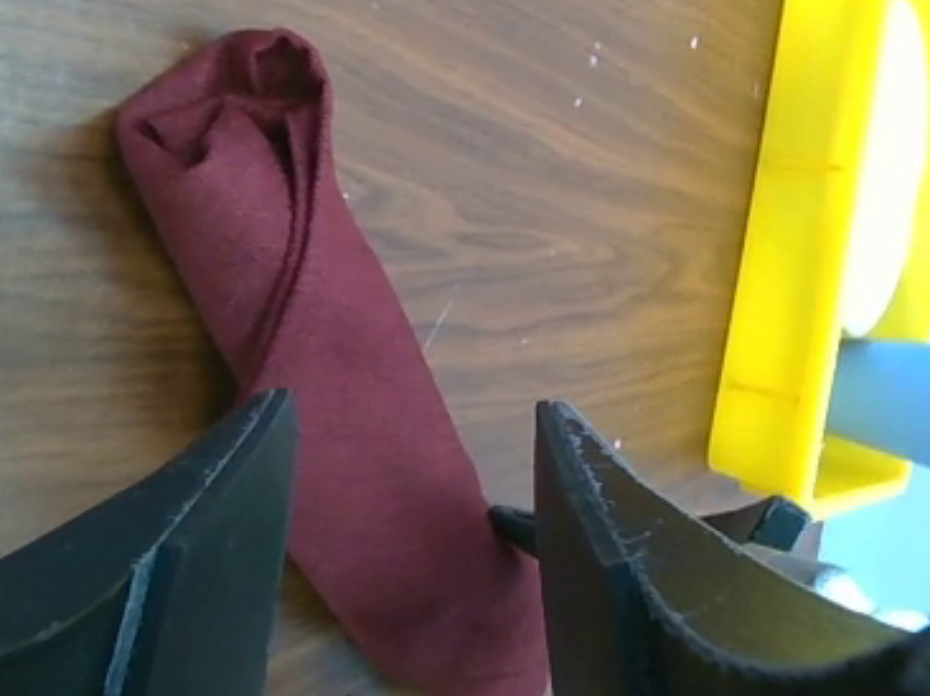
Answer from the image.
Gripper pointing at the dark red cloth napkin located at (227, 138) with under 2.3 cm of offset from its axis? Nope
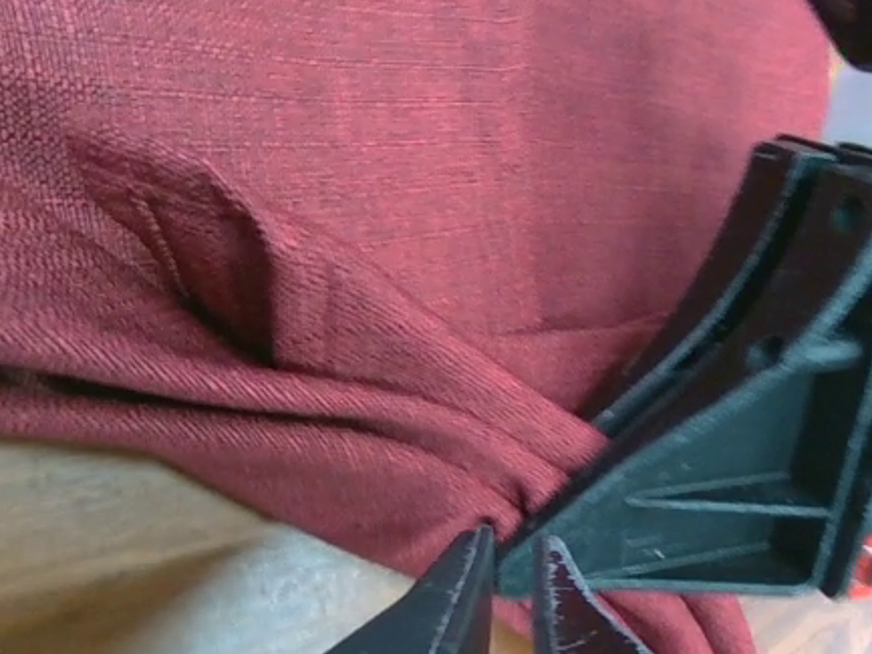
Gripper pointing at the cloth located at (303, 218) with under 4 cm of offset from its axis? Nope
